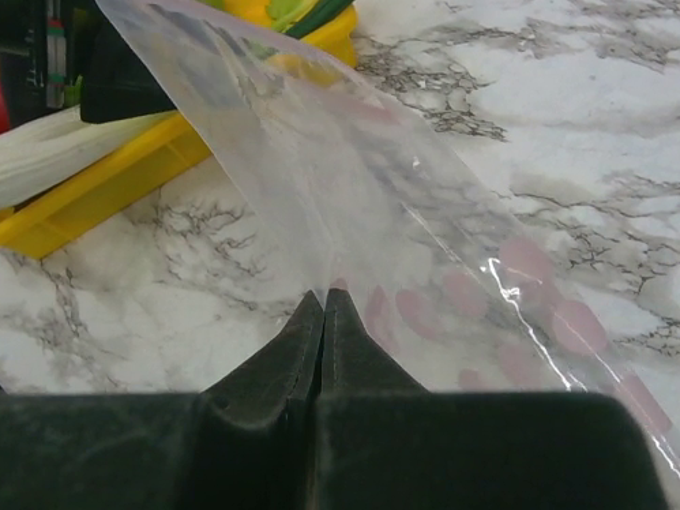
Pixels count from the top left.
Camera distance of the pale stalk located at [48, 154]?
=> ~0.398 meters
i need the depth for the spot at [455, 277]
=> ~0.341 meters
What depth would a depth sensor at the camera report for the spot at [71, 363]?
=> ~0.434 meters
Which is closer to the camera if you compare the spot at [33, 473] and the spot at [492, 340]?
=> The spot at [33, 473]
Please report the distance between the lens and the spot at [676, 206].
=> ~0.333 meters
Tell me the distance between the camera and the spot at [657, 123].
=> ~0.359 meters
